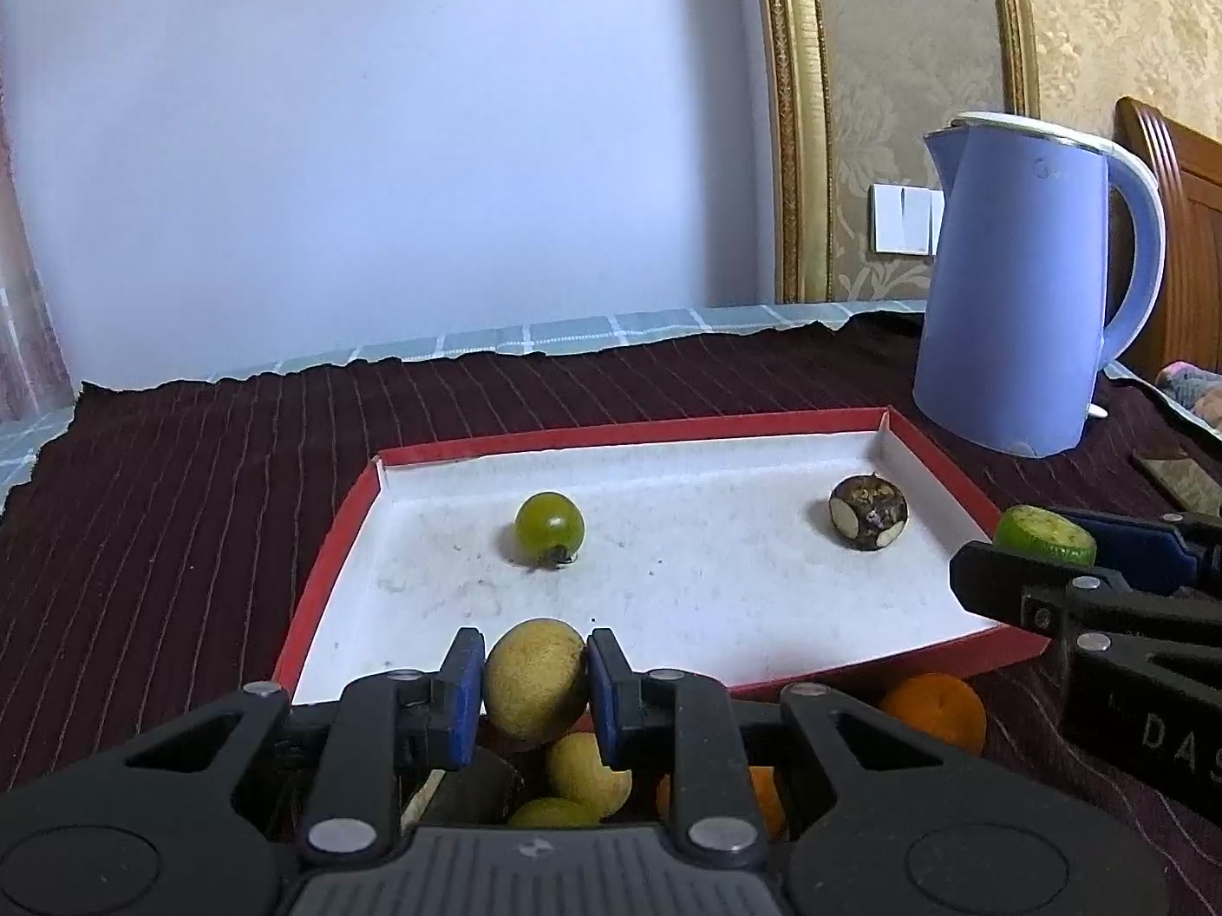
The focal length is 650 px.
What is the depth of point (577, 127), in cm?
76.6
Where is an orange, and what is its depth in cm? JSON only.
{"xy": [936, 712], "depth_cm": 17.8}
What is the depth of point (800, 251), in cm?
72.0
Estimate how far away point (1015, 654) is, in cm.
21.2
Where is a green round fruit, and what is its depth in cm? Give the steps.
Pixel: (550, 526)
Opposite edges: (543, 492), (554, 567)
Size in pixels = √((554 - 543)² + (567 - 492)²) = 76 px
Physical size ≈ 3.6 cm
Distance = focal length · physical size / size in pixels = 650 · 3.6 / 76 = 30.8 cm
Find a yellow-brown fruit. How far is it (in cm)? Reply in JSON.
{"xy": [537, 680], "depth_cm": 12.7}
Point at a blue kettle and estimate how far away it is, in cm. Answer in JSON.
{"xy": [1027, 294], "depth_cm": 31.8}
